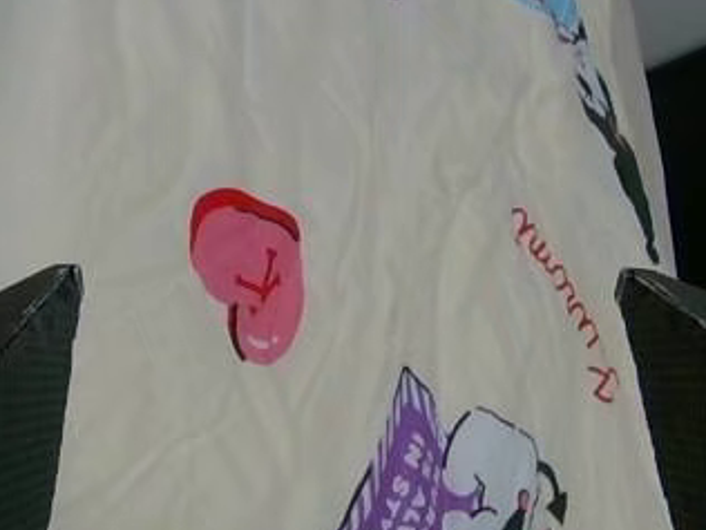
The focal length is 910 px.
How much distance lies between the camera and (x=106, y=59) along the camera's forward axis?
327 millimetres

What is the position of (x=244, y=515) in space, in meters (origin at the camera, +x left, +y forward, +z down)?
(0.043, 0.356, 0.098)

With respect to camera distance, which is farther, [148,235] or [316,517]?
[316,517]

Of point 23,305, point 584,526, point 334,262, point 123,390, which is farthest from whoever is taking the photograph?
point 584,526

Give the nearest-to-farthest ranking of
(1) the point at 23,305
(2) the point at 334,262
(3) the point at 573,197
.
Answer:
(1) the point at 23,305, (2) the point at 334,262, (3) the point at 573,197

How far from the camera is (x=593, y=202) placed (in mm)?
665

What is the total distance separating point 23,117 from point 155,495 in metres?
0.146

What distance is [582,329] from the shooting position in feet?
1.987

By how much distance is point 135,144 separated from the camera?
33.3 centimetres

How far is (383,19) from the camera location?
20.12 inches

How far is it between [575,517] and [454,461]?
14.2 centimetres

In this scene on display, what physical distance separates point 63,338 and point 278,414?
0.272 metres

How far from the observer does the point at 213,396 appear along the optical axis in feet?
1.144

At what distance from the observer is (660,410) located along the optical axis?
0.109 metres

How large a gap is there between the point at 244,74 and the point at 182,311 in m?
0.119

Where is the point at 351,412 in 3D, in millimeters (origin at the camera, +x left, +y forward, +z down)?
(1, 406, 65)

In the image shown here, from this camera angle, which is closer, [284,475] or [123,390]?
[123,390]

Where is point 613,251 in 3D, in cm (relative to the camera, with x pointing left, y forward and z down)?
(-19.2, 67.0, -1.2)

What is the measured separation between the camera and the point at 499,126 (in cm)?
58.8

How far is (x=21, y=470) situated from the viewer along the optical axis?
0.088m

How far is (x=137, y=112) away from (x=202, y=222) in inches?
2.04

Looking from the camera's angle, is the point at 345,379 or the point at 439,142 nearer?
the point at 345,379

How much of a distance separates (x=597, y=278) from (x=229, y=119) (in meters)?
0.355
